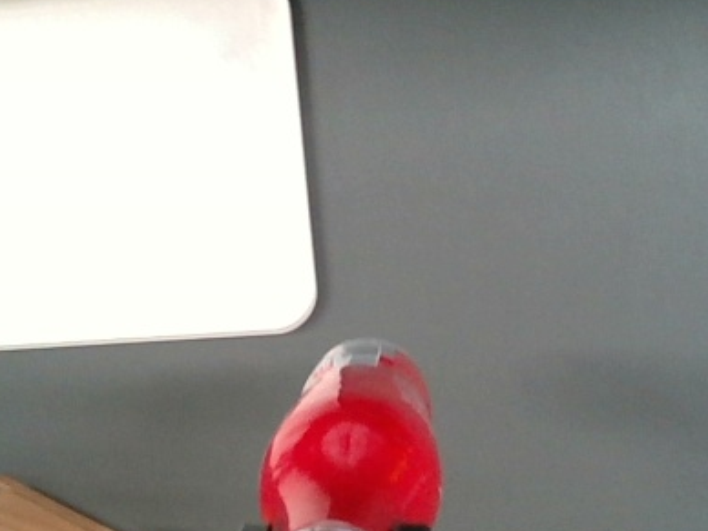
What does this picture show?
A shiny red rounded object with a clear end sits at the bottom of the view on a grey surface, near a flat white item with rounded corners and a bit of something brown in the lower left corner.

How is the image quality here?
It is a bit soft and grainy, with the white area overexposed.

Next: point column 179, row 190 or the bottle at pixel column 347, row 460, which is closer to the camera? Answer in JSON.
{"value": "bottle at pixel column 347, row 460"}

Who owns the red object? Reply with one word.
Unknown

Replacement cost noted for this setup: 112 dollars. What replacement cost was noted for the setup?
112 dollars

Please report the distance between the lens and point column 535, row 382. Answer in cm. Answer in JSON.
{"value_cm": 53.8}

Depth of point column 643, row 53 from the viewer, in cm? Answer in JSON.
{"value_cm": 50.6}

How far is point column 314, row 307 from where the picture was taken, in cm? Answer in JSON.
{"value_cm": 54.7}

